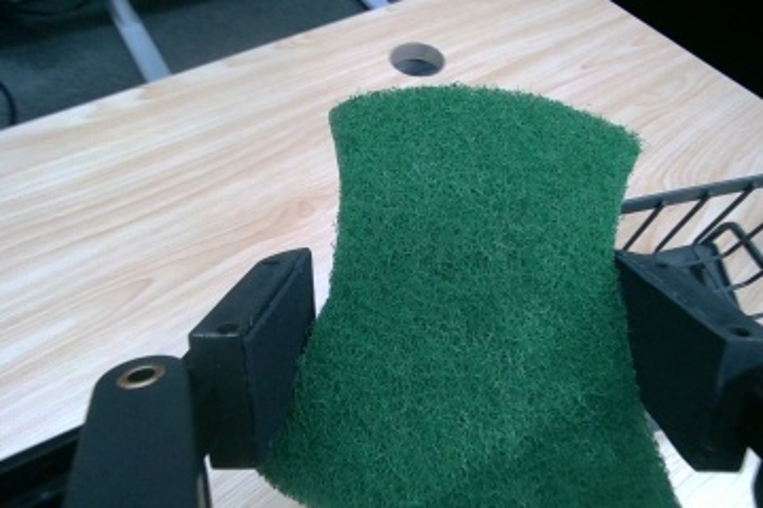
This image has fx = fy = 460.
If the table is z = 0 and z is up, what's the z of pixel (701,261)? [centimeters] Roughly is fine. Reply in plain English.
It's 5 centimetres up.
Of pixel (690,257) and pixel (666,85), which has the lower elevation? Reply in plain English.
Pixel (666,85) is lower.
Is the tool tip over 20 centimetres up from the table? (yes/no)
No.
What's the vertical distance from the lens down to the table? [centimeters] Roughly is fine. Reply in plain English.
It's 26 centimetres up.
